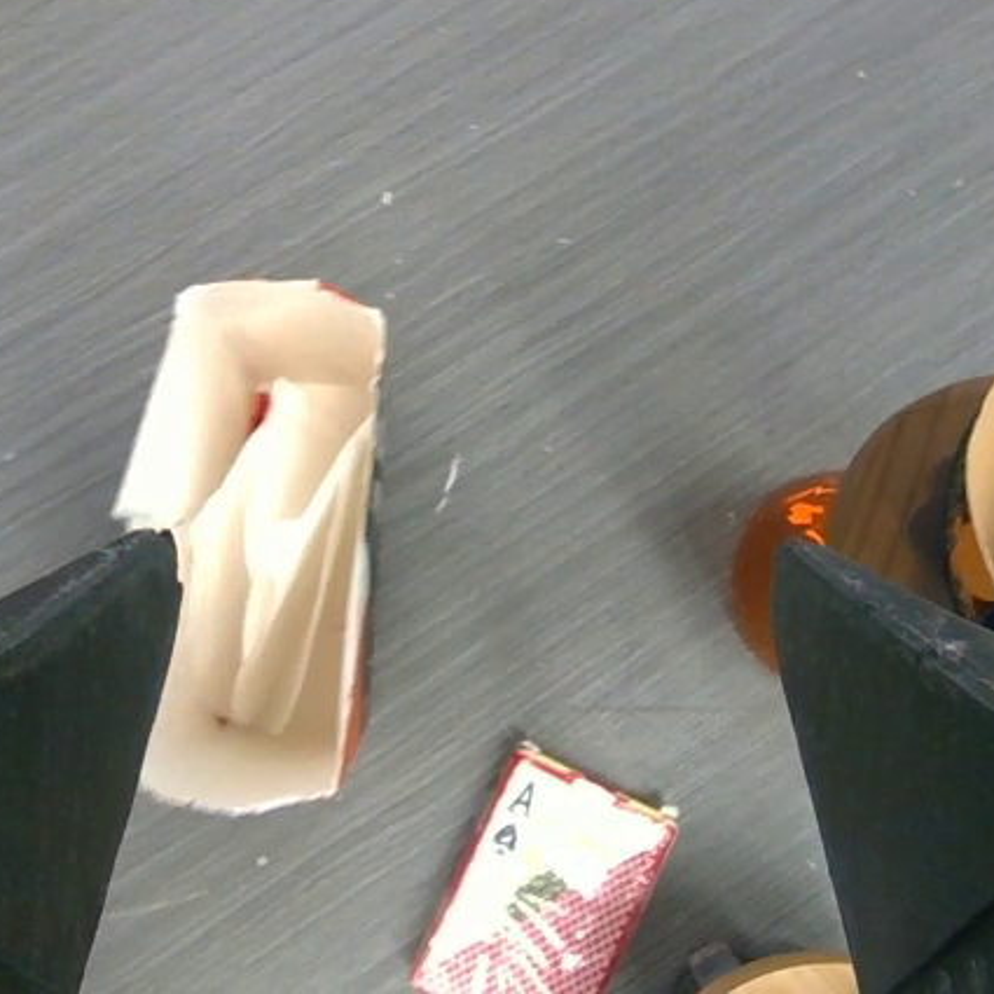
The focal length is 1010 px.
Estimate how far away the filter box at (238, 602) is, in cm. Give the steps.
True size ~ 14.2 cm
Endpoints: (225, 812), (258, 282)
Size in pixels = sqrt((258 - 225)**2 + (812 - 282)**2) = 531 px
Depth = focal length * true size / size in pixels = 1010 * 14.2 / 531 = 27.0 cm
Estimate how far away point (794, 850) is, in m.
0.388
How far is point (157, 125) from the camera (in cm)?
42.7
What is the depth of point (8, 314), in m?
0.411
